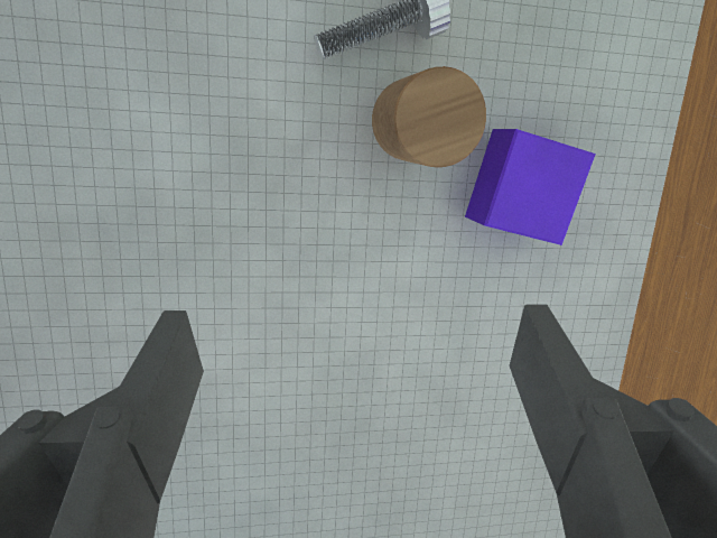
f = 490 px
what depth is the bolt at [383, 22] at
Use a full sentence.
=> The bolt at [383, 22] lies at roughly 22.6 centimeters from the camera.
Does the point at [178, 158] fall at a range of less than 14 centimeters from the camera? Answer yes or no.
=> No
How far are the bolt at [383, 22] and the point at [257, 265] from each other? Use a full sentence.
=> The straight-line distance between the bolt at [383, 22] and the point at [257, 265] is 13.7 centimeters.
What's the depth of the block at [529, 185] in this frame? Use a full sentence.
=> The camera sees the block at [529, 185] at a depth of 25.1 centimeters.
